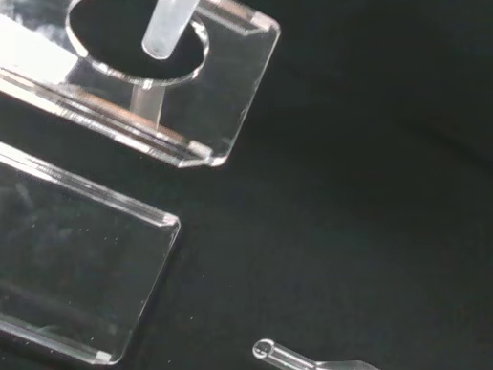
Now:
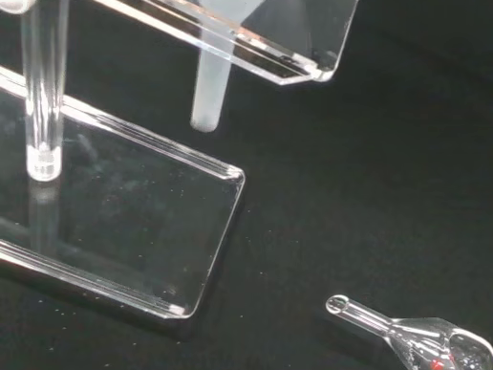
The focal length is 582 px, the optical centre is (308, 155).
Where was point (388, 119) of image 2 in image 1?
[324, 166]
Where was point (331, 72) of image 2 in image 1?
[224, 157]
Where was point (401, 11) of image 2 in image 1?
[342, 62]
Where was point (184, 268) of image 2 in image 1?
[115, 314]
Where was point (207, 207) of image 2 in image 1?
[141, 254]
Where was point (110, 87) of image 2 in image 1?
[51, 136]
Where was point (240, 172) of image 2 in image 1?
[175, 219]
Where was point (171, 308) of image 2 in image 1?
[98, 354]
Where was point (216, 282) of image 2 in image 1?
[145, 328]
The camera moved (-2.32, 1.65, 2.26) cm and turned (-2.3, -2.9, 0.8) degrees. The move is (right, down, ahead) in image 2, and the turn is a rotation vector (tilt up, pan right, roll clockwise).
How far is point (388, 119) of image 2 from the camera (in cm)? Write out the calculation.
Same point in image 1: (324, 166)
Lens distortion: small
Without the rotation = (324, 166) rotated by (2.3, 2.9, -0.8) degrees = (354, 142)
Shift in x = 354 − 388 = -34 px
Pixels from centre = 354 − 308 = 46 px
Depth = (focal length × move right − pixels from centre × move ahead) / shift = (582 × (-2.32) − 46 × 2.26) / (-34) = (-1350.24 − 103.96) / (-34) = -1454.2 / (-34) = 42.8 cm
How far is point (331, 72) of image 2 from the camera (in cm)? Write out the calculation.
Same point in image 1: (224, 157)
Lens distortion: small
Without the rotation = (224, 157) rotated by (2.3, 2.9, -0.8) degrees = (254, 135)
Shift in x = 254 − 331 = -77 px
Pixels from centre = 254 − 308 = -54 px
Depth = (focal length × move right − pixels from centre × move ahead) / shift = (582 × (-2.32) − (-54) × 2.26) / (-77) = (-1350.24 − (-122.04)) / (-77) = -1228.2 / (-77) = 16.0 cm
